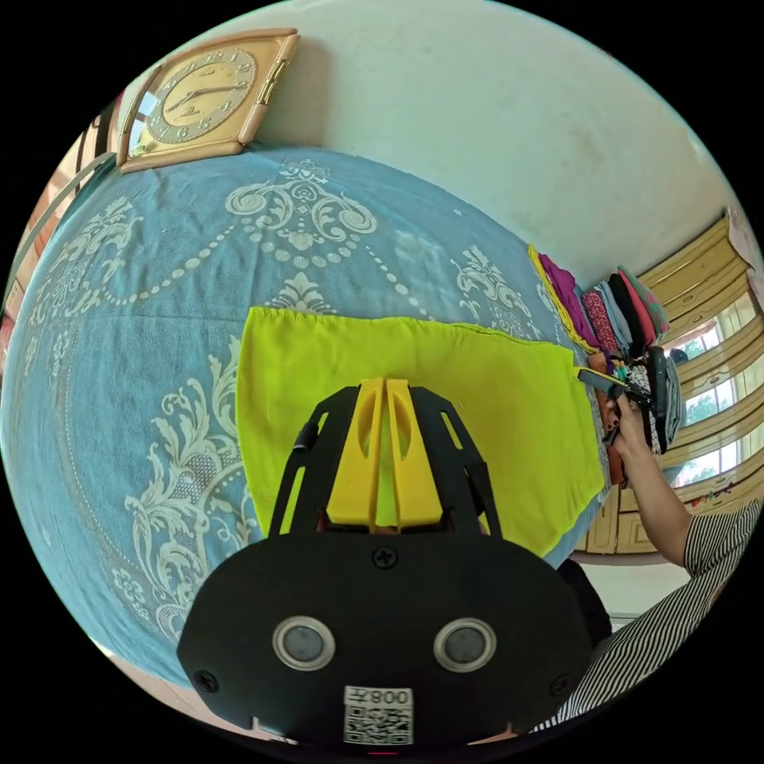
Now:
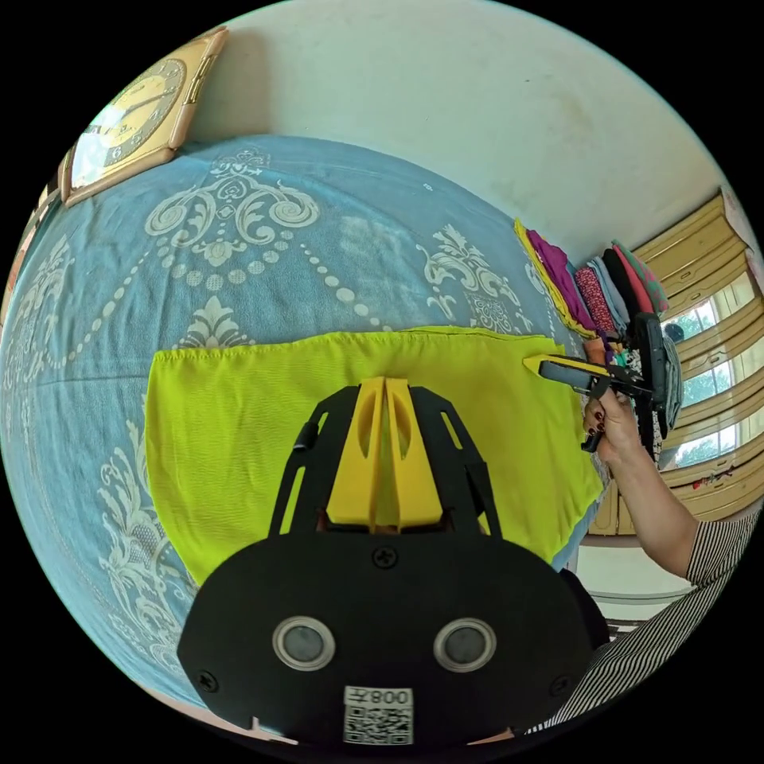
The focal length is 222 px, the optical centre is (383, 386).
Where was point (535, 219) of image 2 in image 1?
[547, 244]
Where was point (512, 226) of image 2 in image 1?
[526, 250]
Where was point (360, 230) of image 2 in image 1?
[409, 242]
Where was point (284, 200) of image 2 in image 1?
[348, 209]
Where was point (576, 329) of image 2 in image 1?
[581, 344]
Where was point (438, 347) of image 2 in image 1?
[471, 340]
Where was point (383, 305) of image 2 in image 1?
[428, 301]
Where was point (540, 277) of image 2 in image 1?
[550, 296]
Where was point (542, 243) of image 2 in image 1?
[552, 266]
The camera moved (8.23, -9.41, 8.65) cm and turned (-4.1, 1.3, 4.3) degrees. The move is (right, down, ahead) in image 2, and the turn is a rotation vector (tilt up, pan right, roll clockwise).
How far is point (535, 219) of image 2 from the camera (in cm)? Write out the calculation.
In image 1: (547, 244)
Lens distortion: too large to triangulate
Estimated depth: about 101.0 cm
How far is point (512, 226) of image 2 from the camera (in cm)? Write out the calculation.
In image 1: (526, 250)
Lens distortion: too large to triangulate
Estimated depth: about 91.8 cm
